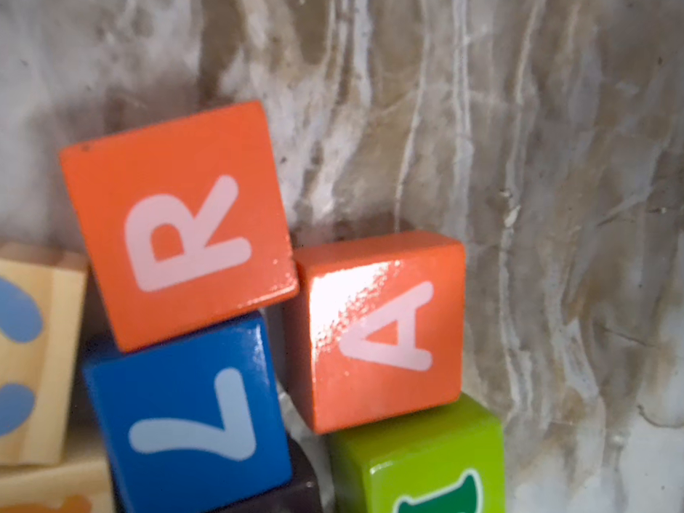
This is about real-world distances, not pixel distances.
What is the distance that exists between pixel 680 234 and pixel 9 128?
146 mm

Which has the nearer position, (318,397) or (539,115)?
(318,397)

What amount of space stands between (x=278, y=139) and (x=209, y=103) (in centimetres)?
1.4

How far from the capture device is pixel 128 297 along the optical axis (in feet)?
0.224

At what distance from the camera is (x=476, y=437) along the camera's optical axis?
0.095m

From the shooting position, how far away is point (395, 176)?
3.92 inches

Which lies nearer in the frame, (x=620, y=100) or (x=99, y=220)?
(x=99, y=220)

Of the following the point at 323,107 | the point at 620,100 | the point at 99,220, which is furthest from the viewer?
the point at 620,100

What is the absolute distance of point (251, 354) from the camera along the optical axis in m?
0.078

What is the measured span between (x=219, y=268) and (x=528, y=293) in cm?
7.5

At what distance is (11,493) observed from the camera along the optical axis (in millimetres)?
66

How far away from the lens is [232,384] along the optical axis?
0.077m

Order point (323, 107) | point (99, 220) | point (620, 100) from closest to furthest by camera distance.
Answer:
point (99, 220)
point (323, 107)
point (620, 100)

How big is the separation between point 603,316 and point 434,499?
6.4 centimetres

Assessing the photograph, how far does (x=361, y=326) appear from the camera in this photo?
0.085m

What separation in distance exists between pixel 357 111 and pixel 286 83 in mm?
14

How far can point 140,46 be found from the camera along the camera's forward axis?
7.6cm

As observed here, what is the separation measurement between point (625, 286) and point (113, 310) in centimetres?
11.8

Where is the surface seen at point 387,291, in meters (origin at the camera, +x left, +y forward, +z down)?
(-0.007, 0.086, 0.006)

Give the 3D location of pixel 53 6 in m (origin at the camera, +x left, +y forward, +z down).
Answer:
(0.044, 0.070, -0.036)

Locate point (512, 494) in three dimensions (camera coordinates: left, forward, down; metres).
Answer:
(-0.042, 0.130, 0.057)

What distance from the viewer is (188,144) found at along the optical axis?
2.67 inches

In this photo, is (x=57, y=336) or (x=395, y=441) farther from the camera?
(x=395, y=441)
